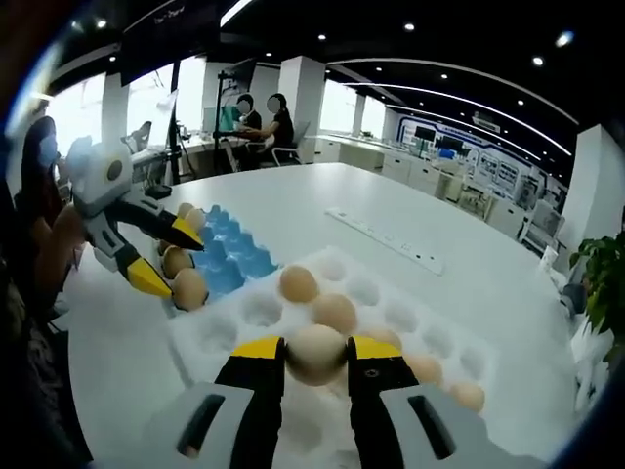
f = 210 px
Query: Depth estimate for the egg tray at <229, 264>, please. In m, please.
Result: about 0.236 m
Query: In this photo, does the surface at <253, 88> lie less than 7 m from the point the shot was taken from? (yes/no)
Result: yes
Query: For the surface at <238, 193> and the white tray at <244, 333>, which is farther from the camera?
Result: the surface at <238, 193>
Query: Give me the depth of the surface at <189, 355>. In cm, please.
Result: about 13.2 cm
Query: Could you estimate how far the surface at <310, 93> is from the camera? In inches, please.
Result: about 138.0 in
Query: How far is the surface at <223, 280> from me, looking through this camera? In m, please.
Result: about 0.222 m
